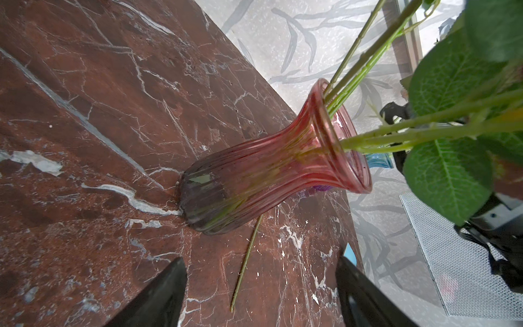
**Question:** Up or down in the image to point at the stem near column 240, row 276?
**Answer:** Down.

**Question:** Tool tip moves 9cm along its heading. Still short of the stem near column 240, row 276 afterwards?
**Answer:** Yes.

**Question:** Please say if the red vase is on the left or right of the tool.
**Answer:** Left.

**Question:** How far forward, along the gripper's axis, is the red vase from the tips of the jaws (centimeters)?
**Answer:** 10.2cm.

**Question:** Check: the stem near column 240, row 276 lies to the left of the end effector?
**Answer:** Yes.

